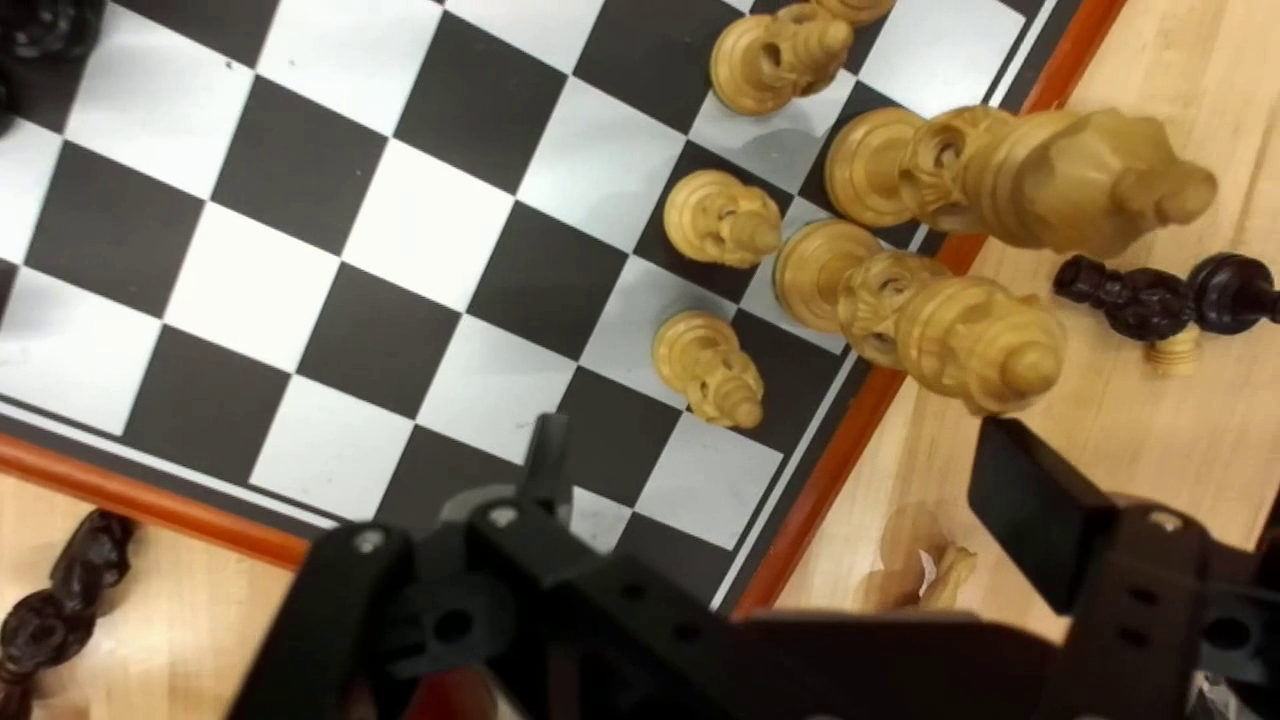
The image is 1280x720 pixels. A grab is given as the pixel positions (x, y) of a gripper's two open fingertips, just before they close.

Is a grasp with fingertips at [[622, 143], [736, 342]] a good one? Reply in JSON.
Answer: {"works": false, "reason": "finger_hits_object"}

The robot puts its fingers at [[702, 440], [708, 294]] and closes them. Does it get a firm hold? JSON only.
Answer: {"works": true}

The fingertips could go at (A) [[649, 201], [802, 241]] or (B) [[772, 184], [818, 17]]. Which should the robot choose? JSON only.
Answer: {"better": "A", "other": "finger_hits_object"}

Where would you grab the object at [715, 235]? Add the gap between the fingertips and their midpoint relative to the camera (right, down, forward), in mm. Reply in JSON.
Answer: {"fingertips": [[704, 298], [752, 143]], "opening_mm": 42, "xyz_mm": [23, -37, 195]}

